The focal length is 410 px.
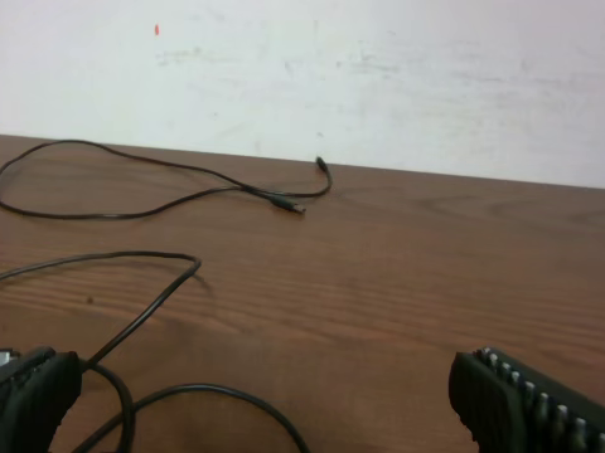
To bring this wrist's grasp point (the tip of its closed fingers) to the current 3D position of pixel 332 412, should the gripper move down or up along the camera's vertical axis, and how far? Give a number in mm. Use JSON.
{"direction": "down", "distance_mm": 89}

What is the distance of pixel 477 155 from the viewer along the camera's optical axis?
604 mm

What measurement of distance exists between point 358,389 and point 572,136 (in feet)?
1.652

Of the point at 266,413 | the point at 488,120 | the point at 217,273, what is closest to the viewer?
the point at 266,413

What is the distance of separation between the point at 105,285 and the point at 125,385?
0.368 ft

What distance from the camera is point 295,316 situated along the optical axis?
0.342 metres

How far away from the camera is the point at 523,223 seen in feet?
1.715

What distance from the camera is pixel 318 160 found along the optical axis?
0.600m

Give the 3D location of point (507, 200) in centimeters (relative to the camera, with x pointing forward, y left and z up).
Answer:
(57.2, -27.3, 3.5)

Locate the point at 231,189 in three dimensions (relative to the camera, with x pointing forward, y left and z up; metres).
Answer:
(0.521, 0.092, 0.048)

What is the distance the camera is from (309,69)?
54.9 cm

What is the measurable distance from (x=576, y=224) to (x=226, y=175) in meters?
0.449

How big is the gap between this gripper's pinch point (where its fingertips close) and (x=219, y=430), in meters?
0.186

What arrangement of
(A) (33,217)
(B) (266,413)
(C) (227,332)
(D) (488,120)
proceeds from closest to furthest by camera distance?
(B) (266,413), (C) (227,332), (A) (33,217), (D) (488,120)

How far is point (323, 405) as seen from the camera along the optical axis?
10.83 inches

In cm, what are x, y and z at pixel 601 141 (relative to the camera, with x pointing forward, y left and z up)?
(59.1, -40.7, 11.6)

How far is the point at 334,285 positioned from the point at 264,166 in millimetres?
264

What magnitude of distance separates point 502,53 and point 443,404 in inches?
17.56

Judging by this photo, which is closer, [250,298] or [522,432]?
[522,432]

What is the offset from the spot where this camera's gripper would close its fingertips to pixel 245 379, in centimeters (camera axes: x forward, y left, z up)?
(18.9, 3.2, -7.4)

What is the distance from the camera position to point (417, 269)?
16.43 inches

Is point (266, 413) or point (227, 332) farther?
point (227, 332)

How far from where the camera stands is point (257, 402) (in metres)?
0.268

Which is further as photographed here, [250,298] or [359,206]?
[359,206]

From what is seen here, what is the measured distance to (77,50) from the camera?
54.1cm

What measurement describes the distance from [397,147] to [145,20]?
38.6 centimetres

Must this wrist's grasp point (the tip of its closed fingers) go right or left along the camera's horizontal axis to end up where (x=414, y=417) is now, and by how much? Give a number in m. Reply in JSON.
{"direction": "right", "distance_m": 0.082}
